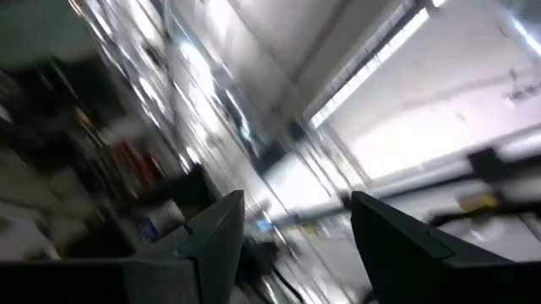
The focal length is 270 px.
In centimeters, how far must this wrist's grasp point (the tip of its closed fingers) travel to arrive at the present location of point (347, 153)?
145.9

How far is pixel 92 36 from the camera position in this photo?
2.899m

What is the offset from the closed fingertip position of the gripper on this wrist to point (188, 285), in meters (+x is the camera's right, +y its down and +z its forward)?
(-0.027, 0.007, -0.055)

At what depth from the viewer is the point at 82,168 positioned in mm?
2578

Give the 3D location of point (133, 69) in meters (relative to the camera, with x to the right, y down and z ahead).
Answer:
(-1.520, -0.926, 2.959)

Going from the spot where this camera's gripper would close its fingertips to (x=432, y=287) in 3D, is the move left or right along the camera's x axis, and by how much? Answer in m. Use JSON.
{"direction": "right", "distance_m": 0.025}

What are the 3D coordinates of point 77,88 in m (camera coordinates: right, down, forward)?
(-1.943, -0.661, 2.693)

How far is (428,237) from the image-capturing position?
67 mm

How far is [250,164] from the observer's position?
2.322 meters

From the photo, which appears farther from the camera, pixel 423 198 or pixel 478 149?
pixel 423 198

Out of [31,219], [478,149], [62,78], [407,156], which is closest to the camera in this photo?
[31,219]

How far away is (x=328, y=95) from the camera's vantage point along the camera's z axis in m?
1.482

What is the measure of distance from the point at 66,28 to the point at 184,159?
5.912 feet

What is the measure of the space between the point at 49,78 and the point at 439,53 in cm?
325.3

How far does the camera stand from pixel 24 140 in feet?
7.845

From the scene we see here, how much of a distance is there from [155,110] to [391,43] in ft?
8.848

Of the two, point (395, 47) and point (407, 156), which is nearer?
point (395, 47)

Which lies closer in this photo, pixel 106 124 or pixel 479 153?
pixel 479 153

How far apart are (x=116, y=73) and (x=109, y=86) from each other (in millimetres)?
170

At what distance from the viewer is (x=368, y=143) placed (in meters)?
1.394

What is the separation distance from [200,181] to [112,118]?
2.101 m

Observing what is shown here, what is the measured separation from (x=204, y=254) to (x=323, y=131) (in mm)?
1566

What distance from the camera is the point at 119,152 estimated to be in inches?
110.09

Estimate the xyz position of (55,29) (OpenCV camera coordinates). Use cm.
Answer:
(-222.4, -128.5, 276.8)

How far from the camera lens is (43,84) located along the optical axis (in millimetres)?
2590

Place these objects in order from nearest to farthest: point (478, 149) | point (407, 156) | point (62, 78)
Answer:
point (478, 149), point (407, 156), point (62, 78)

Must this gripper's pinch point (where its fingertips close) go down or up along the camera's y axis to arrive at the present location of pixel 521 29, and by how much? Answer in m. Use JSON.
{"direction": "up", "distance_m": 0.401}
